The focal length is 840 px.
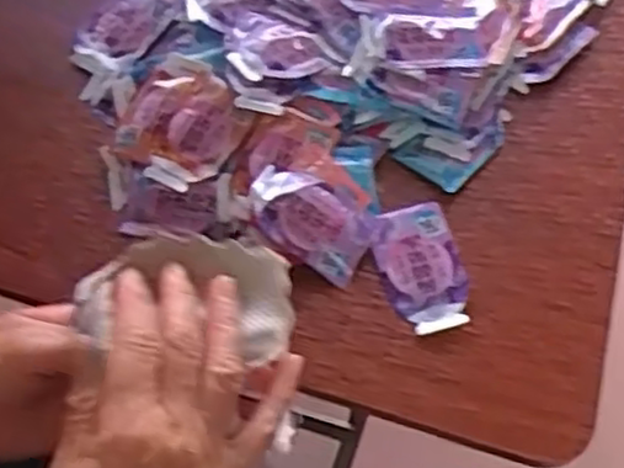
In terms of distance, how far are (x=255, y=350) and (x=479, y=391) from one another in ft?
0.48

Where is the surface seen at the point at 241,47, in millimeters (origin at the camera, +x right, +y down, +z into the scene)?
(-45, -119, 534)

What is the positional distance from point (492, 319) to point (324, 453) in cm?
52.6

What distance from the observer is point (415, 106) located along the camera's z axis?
1.739ft

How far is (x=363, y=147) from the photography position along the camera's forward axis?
530mm

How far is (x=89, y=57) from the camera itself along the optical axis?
1.816ft

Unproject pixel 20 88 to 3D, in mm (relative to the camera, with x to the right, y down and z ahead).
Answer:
(-194, -97, 553)

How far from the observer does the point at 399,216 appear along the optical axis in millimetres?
510

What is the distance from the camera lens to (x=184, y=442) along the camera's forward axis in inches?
13.61

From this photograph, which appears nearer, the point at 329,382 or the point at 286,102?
the point at 329,382

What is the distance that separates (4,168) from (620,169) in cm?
39.2

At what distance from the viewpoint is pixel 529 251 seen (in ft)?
1.68

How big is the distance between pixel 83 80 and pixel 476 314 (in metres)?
0.29

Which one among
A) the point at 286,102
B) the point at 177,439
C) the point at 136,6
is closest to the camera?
the point at 177,439

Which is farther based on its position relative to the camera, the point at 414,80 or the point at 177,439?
the point at 414,80

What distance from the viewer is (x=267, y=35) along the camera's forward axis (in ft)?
1.77

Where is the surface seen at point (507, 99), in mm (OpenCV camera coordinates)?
(130, -90, 565)

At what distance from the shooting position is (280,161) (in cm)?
51.0

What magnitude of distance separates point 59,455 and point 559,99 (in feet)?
1.29

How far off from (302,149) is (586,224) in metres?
0.18

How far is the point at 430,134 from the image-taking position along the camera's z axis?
1.751 ft

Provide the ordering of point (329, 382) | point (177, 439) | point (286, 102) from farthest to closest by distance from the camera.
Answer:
point (286, 102)
point (329, 382)
point (177, 439)

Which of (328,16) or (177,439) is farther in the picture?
(328,16)
